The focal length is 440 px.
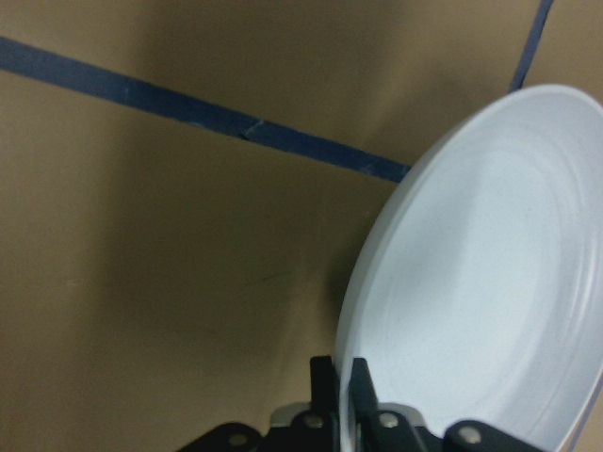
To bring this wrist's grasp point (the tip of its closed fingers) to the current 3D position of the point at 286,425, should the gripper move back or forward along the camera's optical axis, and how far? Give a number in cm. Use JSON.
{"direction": "back", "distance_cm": 4.5}

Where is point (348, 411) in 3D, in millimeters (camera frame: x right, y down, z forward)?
(14, 58, 138)

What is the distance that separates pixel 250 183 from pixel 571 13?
0.653ft

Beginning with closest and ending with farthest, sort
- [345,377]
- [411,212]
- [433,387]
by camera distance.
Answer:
1. [345,377]
2. [411,212]
3. [433,387]

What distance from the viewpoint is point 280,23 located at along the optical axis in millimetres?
164

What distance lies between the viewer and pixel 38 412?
0.538 feet

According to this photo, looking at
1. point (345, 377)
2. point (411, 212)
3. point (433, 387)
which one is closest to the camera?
point (345, 377)

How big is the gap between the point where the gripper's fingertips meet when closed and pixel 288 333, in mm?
50

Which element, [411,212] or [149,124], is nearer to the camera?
[149,124]

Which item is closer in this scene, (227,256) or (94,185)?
(94,185)

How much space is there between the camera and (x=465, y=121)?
18.2 cm

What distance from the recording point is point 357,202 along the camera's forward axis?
0.202m

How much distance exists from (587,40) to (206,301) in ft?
0.819

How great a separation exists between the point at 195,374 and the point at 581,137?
0.205m

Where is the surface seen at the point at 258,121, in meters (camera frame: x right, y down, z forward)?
(-0.018, -0.042, 0.171)

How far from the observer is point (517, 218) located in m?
0.223

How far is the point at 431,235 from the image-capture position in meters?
0.198

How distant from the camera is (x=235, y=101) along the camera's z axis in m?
0.165

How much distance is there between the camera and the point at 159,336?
17.8 cm

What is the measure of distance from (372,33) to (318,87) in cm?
3.3

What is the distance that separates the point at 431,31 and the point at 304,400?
0.186 metres

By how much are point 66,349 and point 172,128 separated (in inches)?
3.59

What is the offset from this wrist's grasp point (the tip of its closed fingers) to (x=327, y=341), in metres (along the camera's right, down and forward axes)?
(-0.001, -0.001, 0.057)

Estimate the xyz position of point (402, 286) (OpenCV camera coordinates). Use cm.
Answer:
(4.5, 2.7, 20.0)

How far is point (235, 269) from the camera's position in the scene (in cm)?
18.4

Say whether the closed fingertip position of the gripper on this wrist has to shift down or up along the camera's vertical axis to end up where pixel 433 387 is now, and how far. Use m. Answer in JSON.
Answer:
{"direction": "down", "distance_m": 0.025}

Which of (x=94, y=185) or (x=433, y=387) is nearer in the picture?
(x=94, y=185)
